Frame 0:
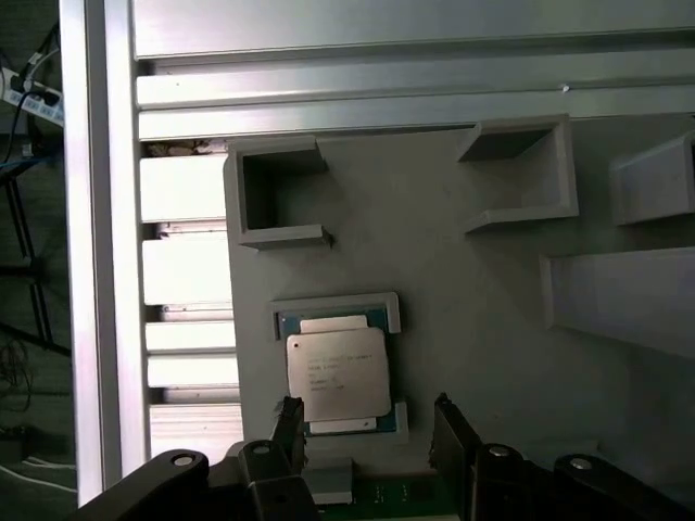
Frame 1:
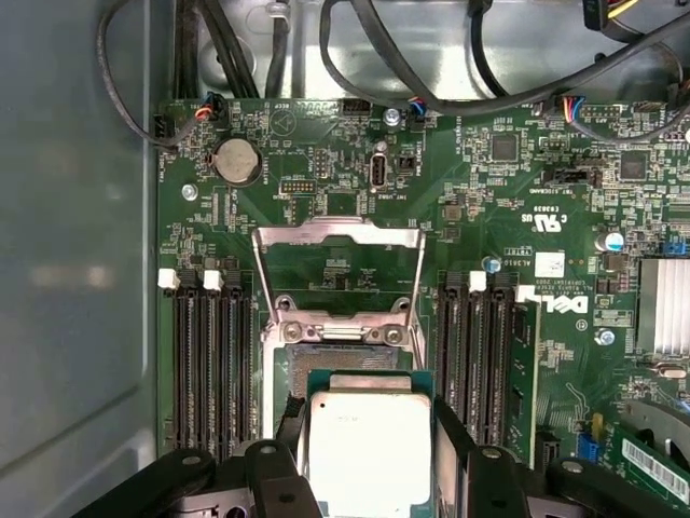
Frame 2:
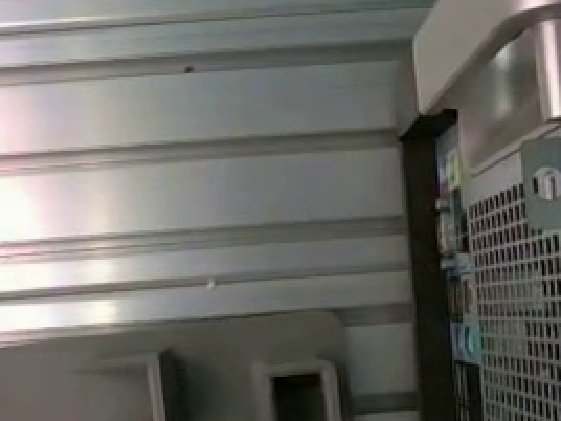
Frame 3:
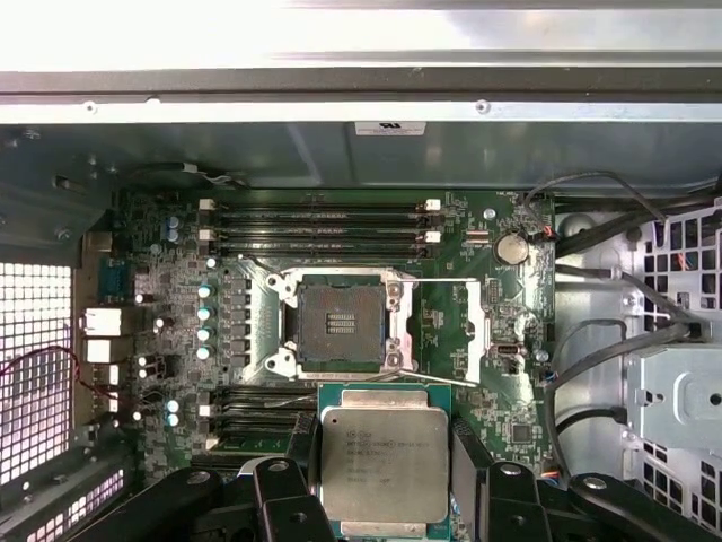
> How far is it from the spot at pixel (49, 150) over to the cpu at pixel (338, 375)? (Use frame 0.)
My estimate is 118.3 cm.
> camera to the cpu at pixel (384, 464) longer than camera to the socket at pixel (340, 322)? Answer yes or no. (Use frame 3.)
no
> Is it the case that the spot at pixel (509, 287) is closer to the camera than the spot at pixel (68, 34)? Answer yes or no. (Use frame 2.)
yes
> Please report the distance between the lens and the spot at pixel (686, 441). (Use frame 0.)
19.1 cm.
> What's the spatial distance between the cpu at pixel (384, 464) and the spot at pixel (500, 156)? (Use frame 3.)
~15.9 cm
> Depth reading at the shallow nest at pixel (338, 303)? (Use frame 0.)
18.5 cm from the camera.
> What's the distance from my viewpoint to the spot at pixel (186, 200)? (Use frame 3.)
That's 31.1 cm.
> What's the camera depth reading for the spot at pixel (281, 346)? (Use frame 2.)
Roughly 36.5 cm from the viewpoint.
